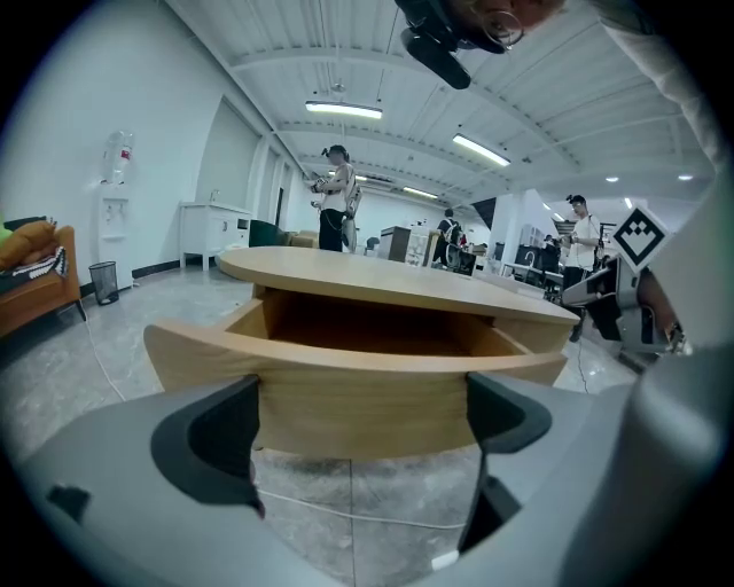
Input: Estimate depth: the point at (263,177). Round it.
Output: about 298 cm
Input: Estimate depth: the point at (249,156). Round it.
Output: about 255 cm
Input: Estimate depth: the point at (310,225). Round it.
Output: about 543 cm
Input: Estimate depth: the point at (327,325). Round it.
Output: about 29 cm
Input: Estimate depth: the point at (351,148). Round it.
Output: about 357 cm
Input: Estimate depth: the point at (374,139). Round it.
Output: about 283 cm
